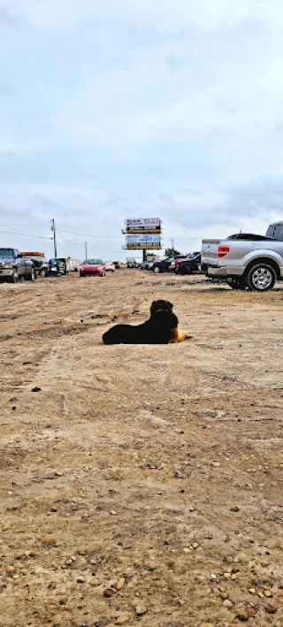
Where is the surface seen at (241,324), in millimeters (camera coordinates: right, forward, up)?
(1869, 9195, -198)

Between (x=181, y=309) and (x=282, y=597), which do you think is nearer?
(x=282, y=597)

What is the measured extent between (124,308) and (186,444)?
375 inches

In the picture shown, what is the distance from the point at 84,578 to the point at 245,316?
858cm

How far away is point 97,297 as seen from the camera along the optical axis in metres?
16.9

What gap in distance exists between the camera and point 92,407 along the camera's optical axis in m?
4.48

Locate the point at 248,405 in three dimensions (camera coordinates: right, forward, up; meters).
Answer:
(0.96, 4.45, -0.83)

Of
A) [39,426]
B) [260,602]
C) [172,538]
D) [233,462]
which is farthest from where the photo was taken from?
[39,426]

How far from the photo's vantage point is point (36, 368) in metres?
6.07

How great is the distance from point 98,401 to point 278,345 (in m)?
3.39

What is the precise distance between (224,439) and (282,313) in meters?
7.40

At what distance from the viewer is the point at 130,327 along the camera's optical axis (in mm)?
7629

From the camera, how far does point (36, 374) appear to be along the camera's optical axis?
572 cm

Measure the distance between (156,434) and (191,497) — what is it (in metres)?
1.01

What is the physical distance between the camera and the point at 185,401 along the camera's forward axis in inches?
182

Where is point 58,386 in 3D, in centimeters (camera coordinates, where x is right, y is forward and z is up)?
(-86, 512, -76)

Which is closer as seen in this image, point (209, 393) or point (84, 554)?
point (84, 554)

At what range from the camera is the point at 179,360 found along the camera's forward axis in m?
6.25

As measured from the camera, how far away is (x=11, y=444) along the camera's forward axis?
3.60 m

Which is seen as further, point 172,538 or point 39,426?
point 39,426

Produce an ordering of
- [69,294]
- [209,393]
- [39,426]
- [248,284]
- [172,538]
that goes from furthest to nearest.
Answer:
1. [69,294]
2. [248,284]
3. [209,393]
4. [39,426]
5. [172,538]

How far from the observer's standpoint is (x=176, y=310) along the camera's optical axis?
11.7 meters

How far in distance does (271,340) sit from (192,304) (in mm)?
5484
